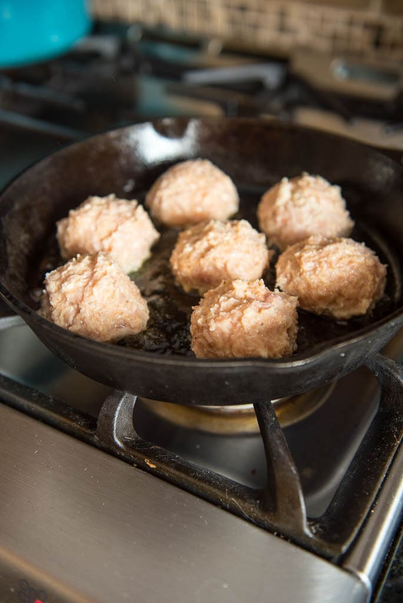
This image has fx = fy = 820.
(1) Taking depth into account, what's the distance between the gas burner @ <240, 413> and the raw chicken meatball @ <332, 276>? [cm]
Solution: 9.1 cm
(2) Taking depth into account, what's the distance between the surface at <51, 212> and the surface at <232, 375>? [cm]
Solution: 21.1 cm
(3) Taking depth into account, what's the distance between the surface at <122, 361> and the surface at <27, 411>? [cm]
Solution: 8.9 cm
(4) Seen from the camera, which is farther off, the surface at <122, 361> or the surface at <27, 411>?
Solution: the surface at <27, 411>
(5) Check whether the distance from the camera to the raw chicken meatball @ <332, 276> exceeds 71 cm.
Solution: no
(6) If I'm looking through this camera, how far away is the gas burner @ <240, 413>? [cm]
Solution: 44.8 cm
(7) Of the two, the surface at <232, 375> and the surface at <51, 212>, which is closest to the camera?
Solution: the surface at <232, 375>
